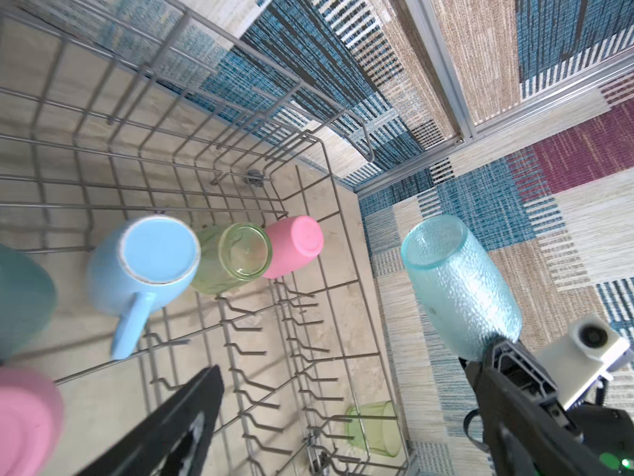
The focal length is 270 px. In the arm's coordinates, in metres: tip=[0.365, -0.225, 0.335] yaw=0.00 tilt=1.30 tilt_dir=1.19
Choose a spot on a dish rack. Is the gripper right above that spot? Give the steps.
Dish rack: at (157, 147)
Where the gripper would land: (64, 422)
Gap right in the picture ≈ -0.051 m, after correcting for the viewing angle (in raw pixels, the point is right of the landing spot)
Gap up in the picture ≈ 0.309 m
Picture right, in the arm's axes = (cos(yaw), sin(yaw)) = (cos(0.00), sin(0.00)) = (1.000, 0.000)
Picture up, in the arm's axes = (-sin(yaw), cos(yaw)) = (0.000, 1.000)
Move = gap right · picture right + gap up · picture up = -0.051 · (1.000, 0.000) + 0.309 · (0.000, 1.000) = (-0.051, 0.309) m
Target = tip + move = (0.365, -0.225) + (-0.051, 0.309) = (0.314, 0.084) m
Length of the move = √((-0.051)² + 0.309²) = 0.313 m
Lined up (within 0.02 m)? 0.313 ≥ 0.02, so no
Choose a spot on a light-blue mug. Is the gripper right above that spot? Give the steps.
Light-blue mug: at (144, 261)
Where the gripper would land: (64, 422)
Gap right in the picture ≈ -0.032 m, after correcting for the viewing angle (in raw pixels, the point is right of the landing spot)
Gap up in the picture ≈ 0.093 m
Picture right, in the arm's axes = (cos(yaw), sin(yaw)) = (cos(0.00), sin(0.00)) = (1.000, 0.000)
Picture up, in the arm's axes = (-sin(yaw), cos(yaw)) = (0.000, 1.000)
Move = gap right · picture right + gap up · picture up = -0.032 · (1.000, 0.000) + 0.093 · (0.000, 1.000) = (-0.032, 0.093) m
Target = tip + move = (0.365, -0.225) + (-0.032, 0.093) = (0.333, -0.132) m
Length of the move = √((-0.032)² + 0.093²) = 0.098 m
Lined up (within 0.02 m)? 0.098 ≥ 0.02, so no
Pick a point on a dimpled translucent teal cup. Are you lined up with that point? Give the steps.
Dimpled translucent teal cup: at (463, 293)
Where the gripper would land: (64, 422)
Gap right in the picture ≈ 0.135 m
Gap up in the picture ≈ 0.075 m
Picture right, in the arm's axes = (cos(yaw), sin(yaw)) = (cos(0.00), sin(0.00)) = (1.000, 0.000)
Picture up, in the arm's axes = (-sin(yaw), cos(yaw)) = (0.000, 1.000)
Move = gap right · picture right + gap up · picture up = 0.135 · (1.000, 0.000) + 0.075 · (0.000, 1.000) = (0.135, 0.075) m
Target = tip + move = (0.365, -0.225) + (0.135, 0.075) = (0.500, -0.150) m
Length of the move = √(0.135² + 0.075²) = 0.154 m
Lined up (within 0.02 m)? 0.154 ≥ 0.02, so no
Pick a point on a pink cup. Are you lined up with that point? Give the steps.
Pink cup: at (294, 235)
Where the gripper would land: (64, 422)
Gap right in the picture ≈ 0.108 m
Gap up in the picture ≈ 0.195 m
Picture right, in the arm's axes = (cos(yaw), sin(yaw)) = (cos(0.00), sin(0.00)) = (1.000, 0.000)
Picture up, in the arm's axes = (-sin(yaw), cos(yaw)) = (0.000, 1.000)
Move = gap right · picture right + gap up · picture up = 0.108 · (1.000, 0.000) + 0.195 · (0.000, 1.000) = (0.108, 0.195) m
Target = tip + move = (0.365, -0.225) + (0.108, 0.195) = (0.473, -0.030) m
Length of the move = √(0.108² + 0.195²) = 0.223 m
Lined up (within 0.02 m)? 0.223 ≥ 0.02, so no
